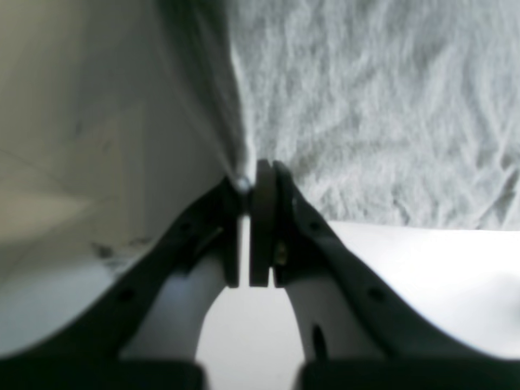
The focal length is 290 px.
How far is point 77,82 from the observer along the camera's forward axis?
0.215 feet

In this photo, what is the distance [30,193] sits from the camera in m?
0.062

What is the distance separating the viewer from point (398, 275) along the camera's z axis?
13.0 centimetres

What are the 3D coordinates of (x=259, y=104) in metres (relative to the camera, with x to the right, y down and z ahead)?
(0.000, -0.027, 0.089)

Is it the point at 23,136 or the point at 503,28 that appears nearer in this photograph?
the point at 23,136

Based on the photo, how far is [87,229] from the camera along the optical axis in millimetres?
67

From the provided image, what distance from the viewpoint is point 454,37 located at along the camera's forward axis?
0.143 meters

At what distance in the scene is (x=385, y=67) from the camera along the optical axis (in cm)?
11.8

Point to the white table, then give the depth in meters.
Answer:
(434, 272), 0.144 meters

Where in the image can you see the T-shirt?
(417, 109)

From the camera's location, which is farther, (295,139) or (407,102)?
(407,102)

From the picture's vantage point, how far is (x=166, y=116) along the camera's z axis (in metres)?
0.075

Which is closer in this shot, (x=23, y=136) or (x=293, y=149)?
(x=23, y=136)

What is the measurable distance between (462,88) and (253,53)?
119mm

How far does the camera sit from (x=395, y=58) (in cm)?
12.1

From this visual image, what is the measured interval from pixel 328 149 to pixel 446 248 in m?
0.093

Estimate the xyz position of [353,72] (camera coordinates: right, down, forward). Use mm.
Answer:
(34, -45, 109)

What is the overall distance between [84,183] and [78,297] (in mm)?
27
